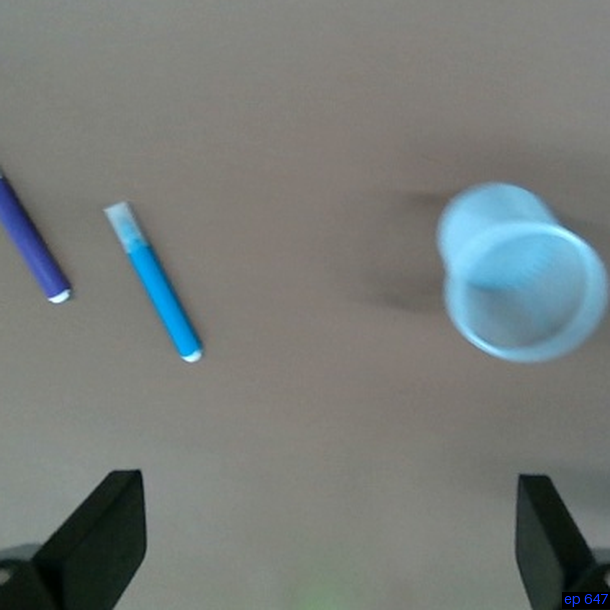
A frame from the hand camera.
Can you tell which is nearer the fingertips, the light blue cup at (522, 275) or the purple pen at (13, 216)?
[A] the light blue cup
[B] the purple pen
A
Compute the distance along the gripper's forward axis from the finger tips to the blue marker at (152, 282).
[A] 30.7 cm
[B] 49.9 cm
A
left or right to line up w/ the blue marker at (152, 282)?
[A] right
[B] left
B
